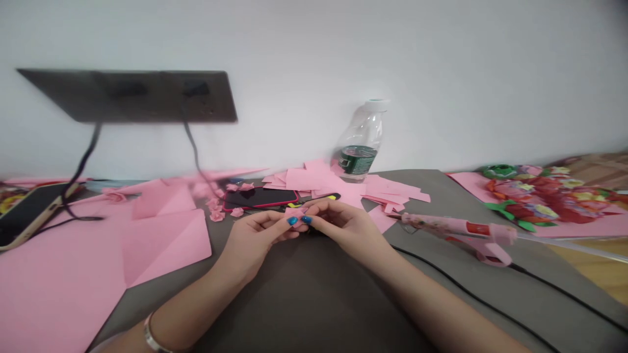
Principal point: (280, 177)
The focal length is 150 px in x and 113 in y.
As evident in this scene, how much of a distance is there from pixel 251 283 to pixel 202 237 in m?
0.114

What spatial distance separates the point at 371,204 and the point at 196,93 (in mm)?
386

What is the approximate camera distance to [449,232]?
0.208 metres

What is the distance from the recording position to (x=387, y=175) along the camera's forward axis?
0.377 metres

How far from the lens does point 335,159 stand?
1.104 ft

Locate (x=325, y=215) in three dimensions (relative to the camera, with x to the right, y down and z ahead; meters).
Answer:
(0.074, 0.083, 0.252)

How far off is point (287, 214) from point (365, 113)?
23.7cm

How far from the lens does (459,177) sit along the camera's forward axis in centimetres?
38.3

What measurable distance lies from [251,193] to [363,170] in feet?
0.798

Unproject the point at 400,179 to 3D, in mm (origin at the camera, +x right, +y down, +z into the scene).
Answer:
(282, 7, 363)

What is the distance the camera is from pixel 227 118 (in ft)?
0.825

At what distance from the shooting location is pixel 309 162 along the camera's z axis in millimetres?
352

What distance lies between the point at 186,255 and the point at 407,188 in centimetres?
44.4

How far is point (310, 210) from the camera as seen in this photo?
0.686ft

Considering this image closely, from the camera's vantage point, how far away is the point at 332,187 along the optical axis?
12.85 inches

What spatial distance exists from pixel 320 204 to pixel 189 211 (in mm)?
240

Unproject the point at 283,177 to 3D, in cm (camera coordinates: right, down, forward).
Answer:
(0.6, -0.1, 36.1)

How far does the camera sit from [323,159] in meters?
0.348
